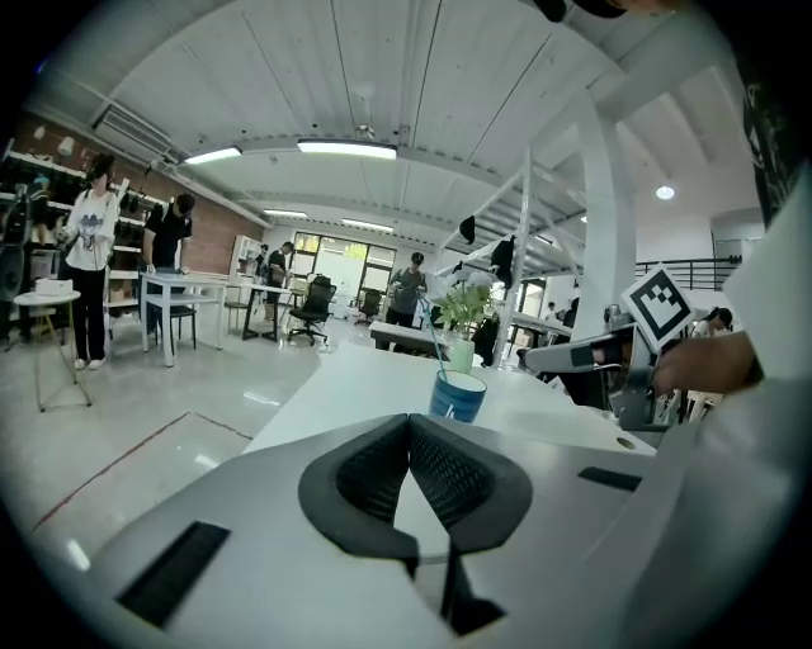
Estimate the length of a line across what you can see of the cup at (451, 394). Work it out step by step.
Physical span ≈ 7.5 cm
Opposite edges: (433, 391), (482, 401)
Span in the image = √((482 - 433)² + (401 - 391)²) = 50 px
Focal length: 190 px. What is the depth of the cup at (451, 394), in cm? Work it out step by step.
Depth = focal length · physical span / span in the image = 190 · 7.5 / 50 = 28.5 cm
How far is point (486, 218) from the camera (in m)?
1.72
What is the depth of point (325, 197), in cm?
410.4
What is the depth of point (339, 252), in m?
4.77
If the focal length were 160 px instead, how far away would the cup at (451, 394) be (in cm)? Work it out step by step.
Depth = focal length · physical span / span in the image = 160 · 7.5 / 50 = 24.0 cm
